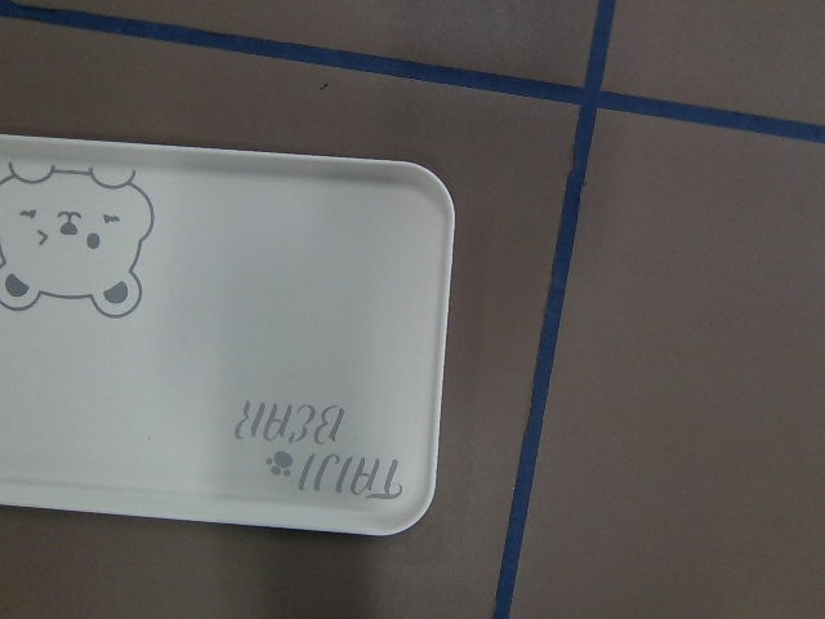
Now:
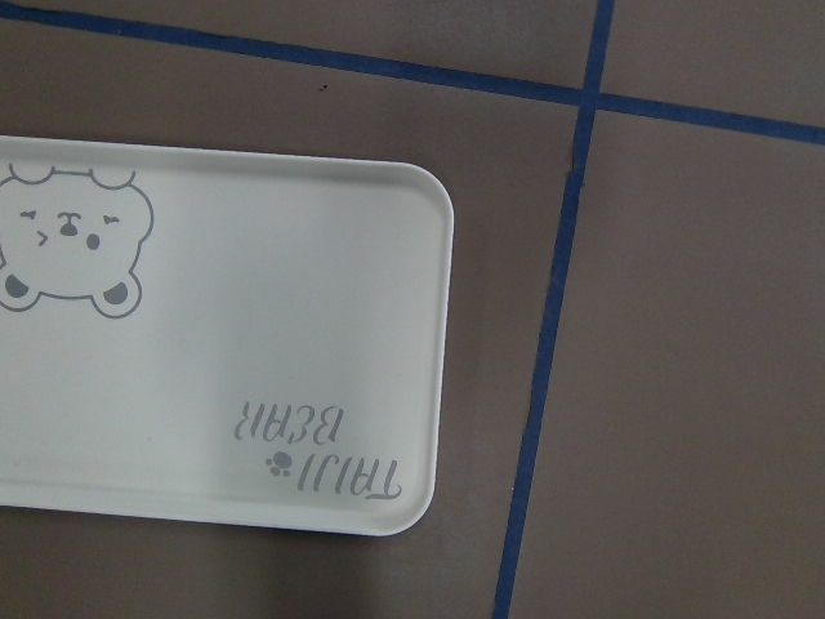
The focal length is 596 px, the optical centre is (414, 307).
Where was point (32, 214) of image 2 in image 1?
[32, 213]
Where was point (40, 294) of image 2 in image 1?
[40, 293]
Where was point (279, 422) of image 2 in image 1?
[279, 421]
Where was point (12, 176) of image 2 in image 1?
[12, 174]
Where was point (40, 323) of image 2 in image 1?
[40, 322]
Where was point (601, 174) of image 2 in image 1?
[602, 173]
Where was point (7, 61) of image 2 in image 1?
[7, 59]
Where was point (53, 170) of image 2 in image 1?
[53, 169]
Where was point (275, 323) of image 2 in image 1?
[275, 322]
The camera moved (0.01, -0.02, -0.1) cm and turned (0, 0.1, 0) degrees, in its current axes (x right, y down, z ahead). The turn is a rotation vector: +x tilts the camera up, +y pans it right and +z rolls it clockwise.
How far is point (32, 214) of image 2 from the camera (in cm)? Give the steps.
In image 1: (32, 213)
Lens distortion: small
With the camera's turn undone = (32, 213) rotated by (0, -0.1, 0) degrees = (31, 213)
Shift in x = 31 - 32 = -1 px, too small to triangulate
Depth by eye ≈ 36.5 cm
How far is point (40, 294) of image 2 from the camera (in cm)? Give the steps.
In image 1: (40, 293)
Lens distortion: small
With the camera's turn undone = (40, 293) rotated by (0, -0.1, 0) degrees = (39, 293)
Shift in x = 39 - 40 = -1 px, too small to triangulate
Depth by eye ≈ 36.7 cm
